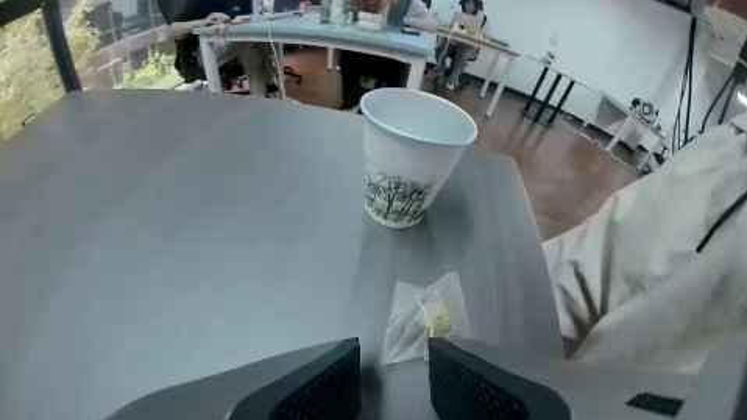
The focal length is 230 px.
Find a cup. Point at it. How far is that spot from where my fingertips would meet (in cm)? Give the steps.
Where the fingertips would meet: at (412, 332), depth ≈ 11.0 cm
Cup: at (415, 155), depth ≈ 12.7 cm
Forward = object depth - fingertip depth = 12.7 - 11.0 = 1.7 cm
Right of the fingertips ≈ 0.3 cm
Down from the fingertips ≈ -9.2 cm
Total distance = sqrt(forward^2 + right^2 + down^2) = sqrt(1.7^2 + 0.3^2 + (-9.2)^2) = 9.4 cm
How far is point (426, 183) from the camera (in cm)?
14.5
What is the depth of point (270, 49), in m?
1.120
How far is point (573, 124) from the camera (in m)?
3.225
